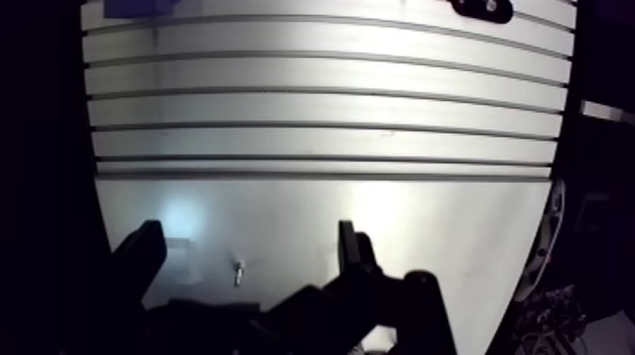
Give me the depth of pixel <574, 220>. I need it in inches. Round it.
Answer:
Around 73 inches
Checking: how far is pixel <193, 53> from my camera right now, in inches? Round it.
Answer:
Around 18 inches
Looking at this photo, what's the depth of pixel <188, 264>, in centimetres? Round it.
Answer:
Around 59 centimetres
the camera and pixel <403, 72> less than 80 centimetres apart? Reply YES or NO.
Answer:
YES
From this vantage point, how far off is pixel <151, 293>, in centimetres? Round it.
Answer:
Around 61 centimetres
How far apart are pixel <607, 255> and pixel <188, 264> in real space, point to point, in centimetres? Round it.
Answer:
Around 284 centimetres
